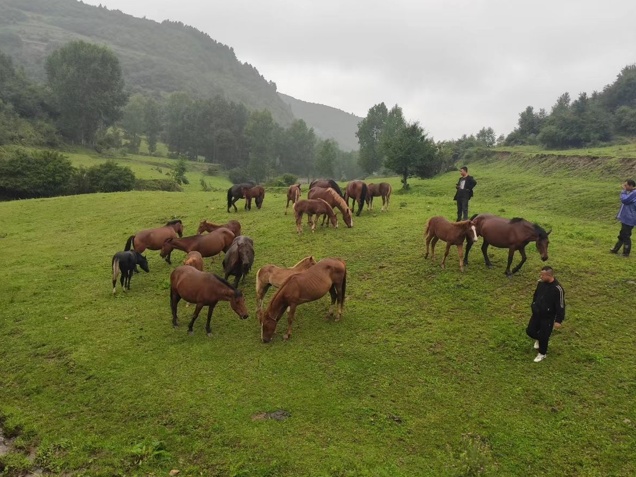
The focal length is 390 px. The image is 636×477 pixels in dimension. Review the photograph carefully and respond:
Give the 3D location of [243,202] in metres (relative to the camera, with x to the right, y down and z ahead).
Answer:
(-4.82, -2.32, 24.87)

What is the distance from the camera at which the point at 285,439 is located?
5.80m

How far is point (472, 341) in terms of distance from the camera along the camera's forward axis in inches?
319

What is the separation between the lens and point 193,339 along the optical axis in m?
8.81

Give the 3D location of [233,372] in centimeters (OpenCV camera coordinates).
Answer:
(-168, 265, 753)

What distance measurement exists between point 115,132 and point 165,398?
263ft

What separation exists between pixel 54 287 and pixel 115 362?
6049 mm

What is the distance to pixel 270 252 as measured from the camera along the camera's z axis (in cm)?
1386

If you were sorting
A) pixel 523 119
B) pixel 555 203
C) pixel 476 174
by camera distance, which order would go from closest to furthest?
pixel 555 203
pixel 476 174
pixel 523 119

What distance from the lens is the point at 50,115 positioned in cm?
6106

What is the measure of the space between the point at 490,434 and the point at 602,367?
293 cm

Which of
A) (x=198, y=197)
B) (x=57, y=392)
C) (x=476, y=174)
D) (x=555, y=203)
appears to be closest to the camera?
(x=57, y=392)

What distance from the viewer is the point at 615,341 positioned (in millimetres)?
7736

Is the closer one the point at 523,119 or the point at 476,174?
the point at 476,174

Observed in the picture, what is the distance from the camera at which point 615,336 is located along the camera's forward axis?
7.90 meters

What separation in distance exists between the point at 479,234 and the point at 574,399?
17.5 ft

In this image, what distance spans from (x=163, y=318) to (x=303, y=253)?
5.20m

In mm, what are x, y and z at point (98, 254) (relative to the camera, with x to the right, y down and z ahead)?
(-8939, 647, 15524)

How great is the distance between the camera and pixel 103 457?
559cm

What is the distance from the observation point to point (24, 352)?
8502 millimetres

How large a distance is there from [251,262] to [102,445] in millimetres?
6419

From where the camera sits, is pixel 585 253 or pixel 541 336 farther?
pixel 585 253

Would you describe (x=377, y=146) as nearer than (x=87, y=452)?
No
